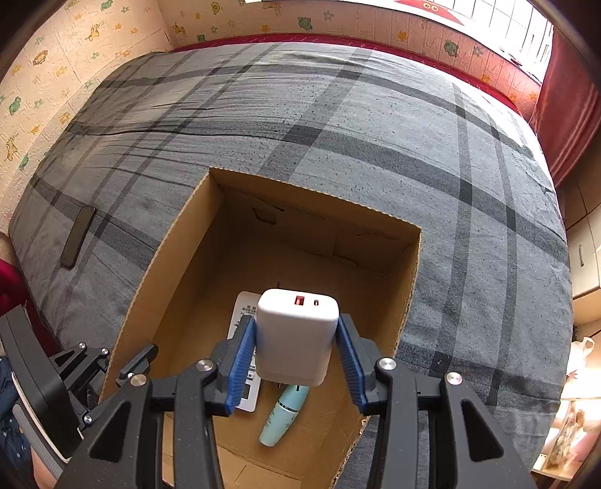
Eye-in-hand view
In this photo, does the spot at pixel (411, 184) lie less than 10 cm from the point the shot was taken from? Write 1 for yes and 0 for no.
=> 0
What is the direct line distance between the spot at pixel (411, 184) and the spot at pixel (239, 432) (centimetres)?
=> roughly 42.2 cm
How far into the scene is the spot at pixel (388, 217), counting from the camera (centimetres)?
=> Estimated at 18.0 cm.
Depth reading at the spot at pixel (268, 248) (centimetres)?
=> 29.6 cm or so.
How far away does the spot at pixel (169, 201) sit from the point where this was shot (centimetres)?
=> 34.8 cm or so.
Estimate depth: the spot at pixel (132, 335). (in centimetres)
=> Approximately 16.6 cm.
